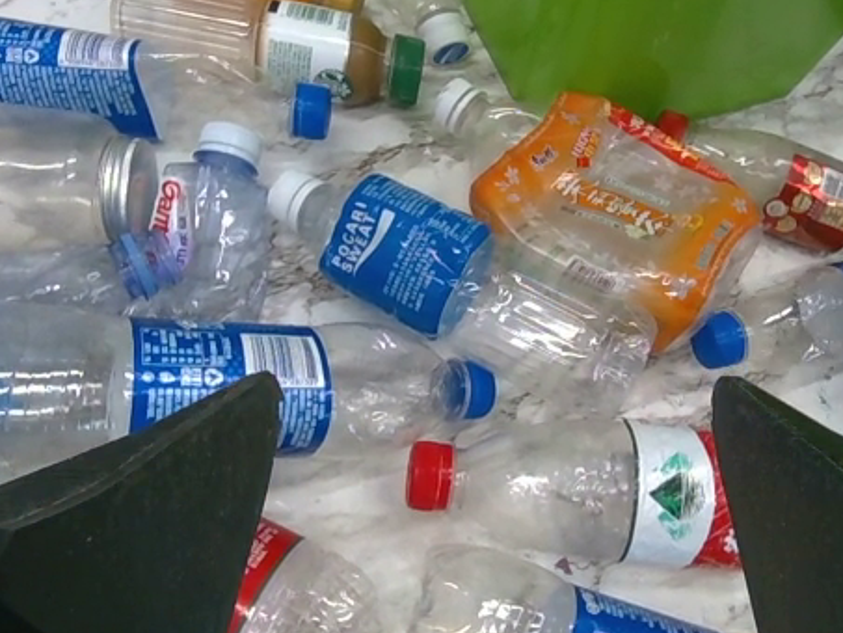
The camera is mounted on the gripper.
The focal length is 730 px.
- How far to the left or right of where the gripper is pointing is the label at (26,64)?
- 23.7 centimeters left.
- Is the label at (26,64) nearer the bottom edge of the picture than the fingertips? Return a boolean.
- False.
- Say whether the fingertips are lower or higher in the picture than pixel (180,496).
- Higher.
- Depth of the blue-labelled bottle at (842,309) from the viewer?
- 40.8 centimeters.
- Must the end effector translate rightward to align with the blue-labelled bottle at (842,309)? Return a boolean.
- True
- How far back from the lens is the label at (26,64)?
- 35.2 centimeters.
